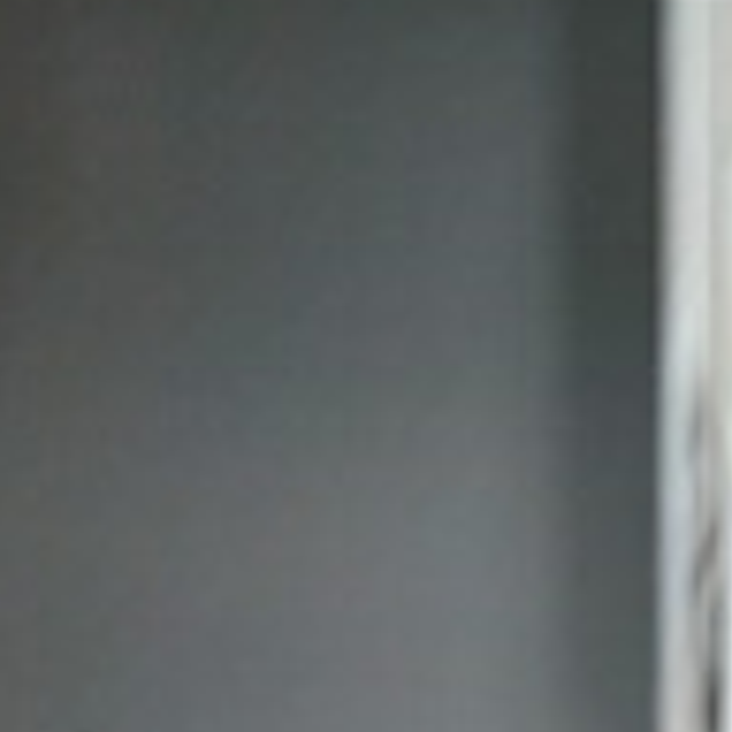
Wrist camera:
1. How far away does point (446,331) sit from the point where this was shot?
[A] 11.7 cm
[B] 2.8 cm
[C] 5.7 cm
A
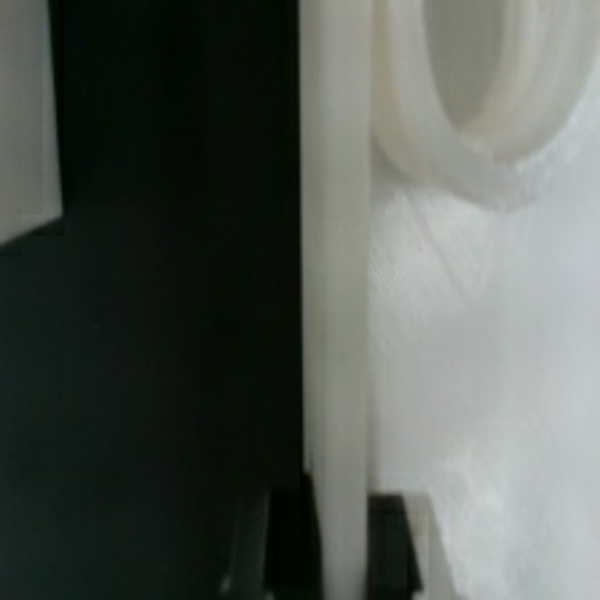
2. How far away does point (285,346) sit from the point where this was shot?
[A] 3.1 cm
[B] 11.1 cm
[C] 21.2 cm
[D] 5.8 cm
B
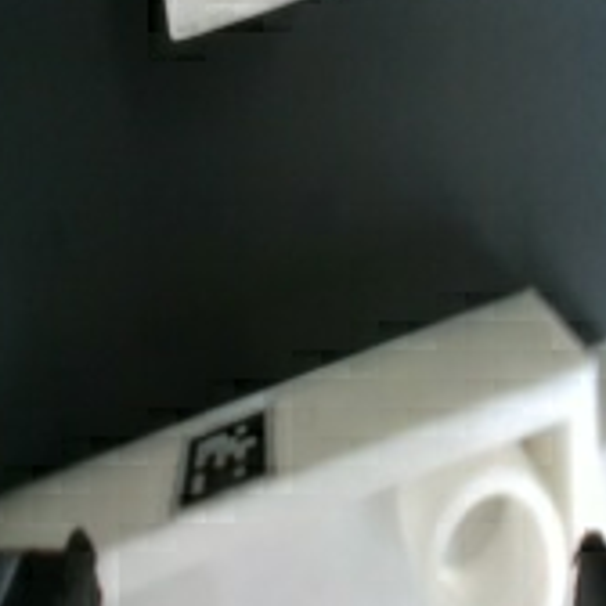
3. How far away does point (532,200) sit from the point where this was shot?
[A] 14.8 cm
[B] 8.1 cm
A
